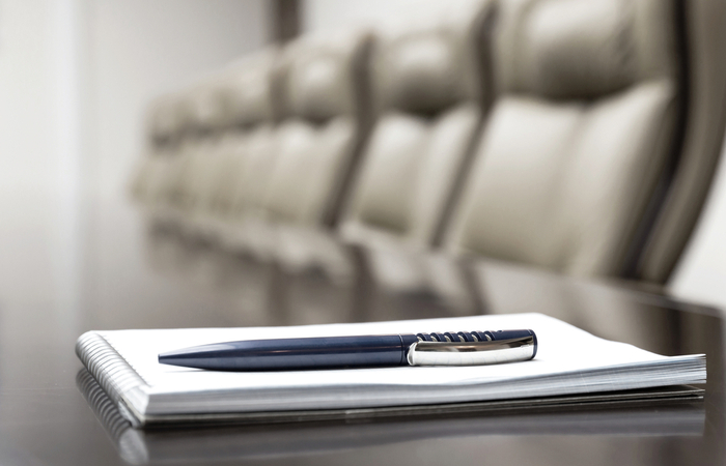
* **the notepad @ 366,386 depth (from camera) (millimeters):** 448
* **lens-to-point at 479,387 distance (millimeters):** 464
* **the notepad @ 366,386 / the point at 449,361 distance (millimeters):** 49
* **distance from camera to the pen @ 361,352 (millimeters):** 472
